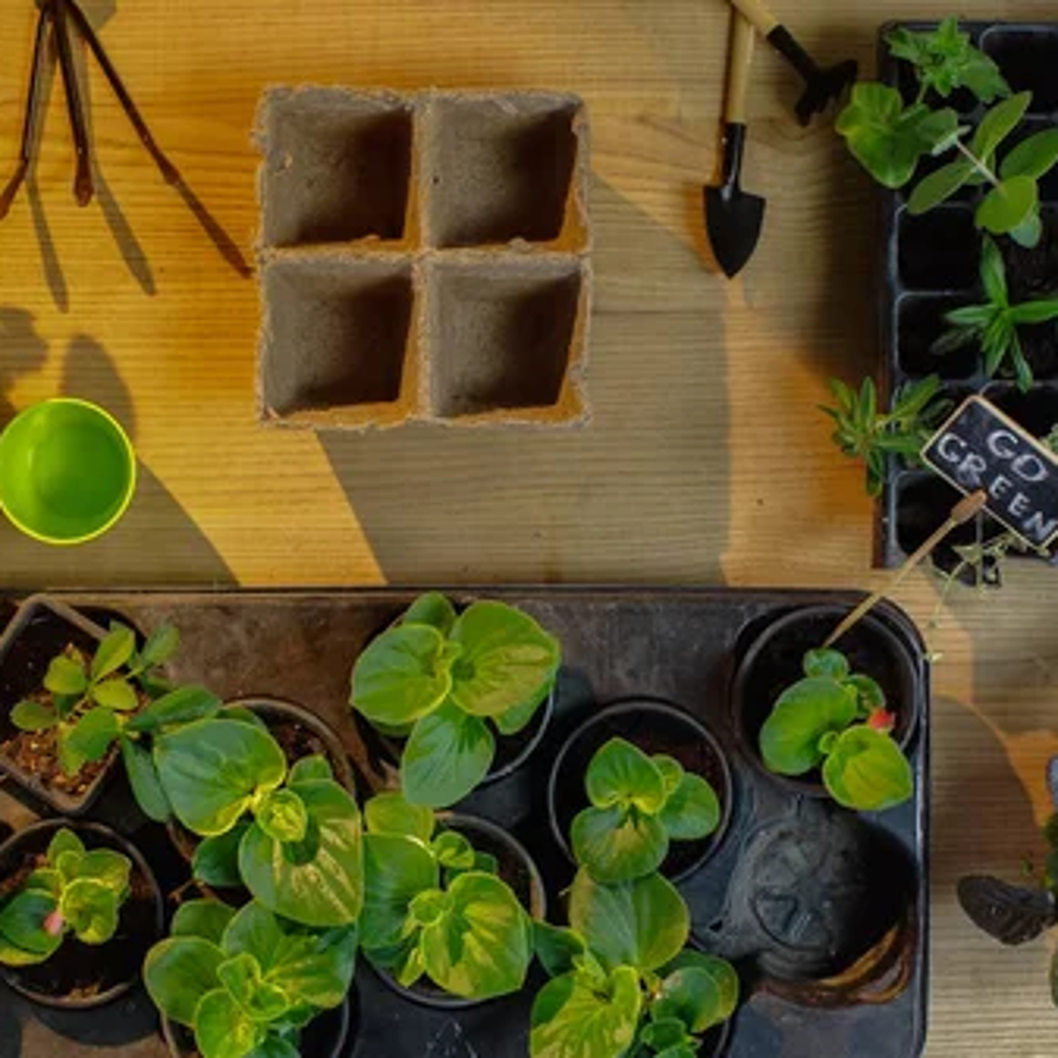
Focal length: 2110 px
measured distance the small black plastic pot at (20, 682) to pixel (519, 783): 221 mm.
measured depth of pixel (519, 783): 918 mm.
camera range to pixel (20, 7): 954 mm.
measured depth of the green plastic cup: 931 mm.
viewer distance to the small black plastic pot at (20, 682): 916 mm.
